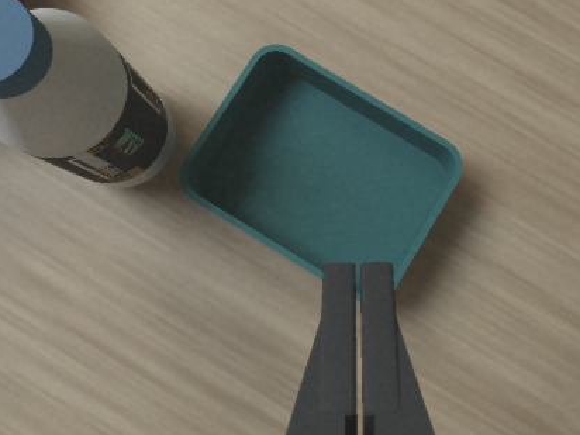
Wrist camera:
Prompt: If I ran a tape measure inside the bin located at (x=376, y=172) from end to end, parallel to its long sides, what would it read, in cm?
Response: 10.4 centimeters

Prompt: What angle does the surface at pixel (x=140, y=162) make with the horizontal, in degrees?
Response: 90°

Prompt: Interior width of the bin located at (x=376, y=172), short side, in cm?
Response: 7.7 centimeters

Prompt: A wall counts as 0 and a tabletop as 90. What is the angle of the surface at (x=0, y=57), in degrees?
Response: 90°

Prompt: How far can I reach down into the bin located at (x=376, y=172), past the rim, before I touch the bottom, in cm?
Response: 2.6 centimeters

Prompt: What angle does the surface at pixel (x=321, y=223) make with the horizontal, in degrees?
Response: 0°

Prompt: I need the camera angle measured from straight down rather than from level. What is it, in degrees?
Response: 7°

